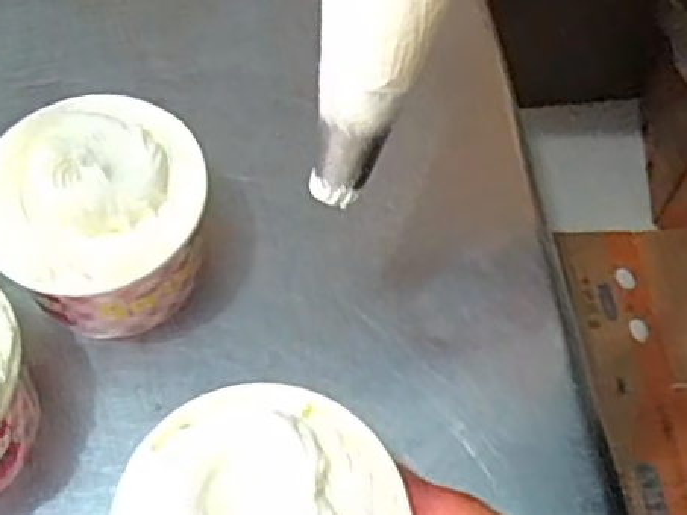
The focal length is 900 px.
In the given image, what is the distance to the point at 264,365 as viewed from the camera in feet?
1.081

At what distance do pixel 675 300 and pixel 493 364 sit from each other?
995mm

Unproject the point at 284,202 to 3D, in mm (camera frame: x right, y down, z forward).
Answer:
(-24, -22, 361)

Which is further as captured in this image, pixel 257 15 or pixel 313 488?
pixel 257 15

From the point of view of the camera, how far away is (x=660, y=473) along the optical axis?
1.136 metres

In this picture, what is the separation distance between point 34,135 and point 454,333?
0.167 m

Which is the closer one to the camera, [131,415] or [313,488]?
[313,488]

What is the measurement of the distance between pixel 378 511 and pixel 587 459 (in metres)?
0.096

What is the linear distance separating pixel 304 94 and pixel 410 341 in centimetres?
12.8

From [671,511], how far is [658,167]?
1.483ft

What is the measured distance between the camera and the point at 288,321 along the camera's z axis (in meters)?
0.334

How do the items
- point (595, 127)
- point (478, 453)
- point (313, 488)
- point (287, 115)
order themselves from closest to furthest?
point (313, 488) < point (478, 453) < point (287, 115) < point (595, 127)

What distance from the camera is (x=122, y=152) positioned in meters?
0.304

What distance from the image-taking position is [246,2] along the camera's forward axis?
43.3 cm

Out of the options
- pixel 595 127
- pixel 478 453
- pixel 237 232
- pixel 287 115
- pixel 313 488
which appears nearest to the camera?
pixel 313 488

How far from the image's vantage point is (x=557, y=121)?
1.397m

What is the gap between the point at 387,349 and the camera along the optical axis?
334 mm

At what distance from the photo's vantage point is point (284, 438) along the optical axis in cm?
25.6

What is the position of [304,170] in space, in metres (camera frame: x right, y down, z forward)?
(-0.017, -0.036, 0.373)

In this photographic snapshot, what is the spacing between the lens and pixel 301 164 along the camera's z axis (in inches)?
14.74

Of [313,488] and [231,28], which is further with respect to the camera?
[231,28]

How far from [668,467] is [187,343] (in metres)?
0.952

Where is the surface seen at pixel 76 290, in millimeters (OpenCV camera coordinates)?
(-86, 11, 284)
